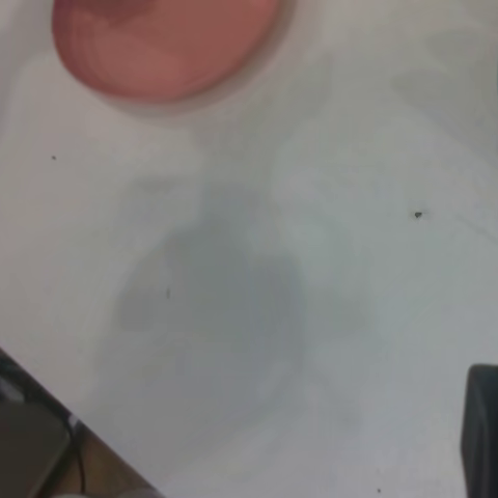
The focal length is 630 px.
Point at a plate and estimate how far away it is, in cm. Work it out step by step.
Location: (163, 43)
Endpoints: (57, 51), (255, 51)
Span in pixels = 255 - 57 = 198 px
True span ≈ 16.5 cm
Depth = focal length × true span / span in pixels = 630 × 16.5 / 198 = 52.5 cm
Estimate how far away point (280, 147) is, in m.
0.460
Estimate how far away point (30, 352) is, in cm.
46.3
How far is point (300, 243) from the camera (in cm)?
43.5
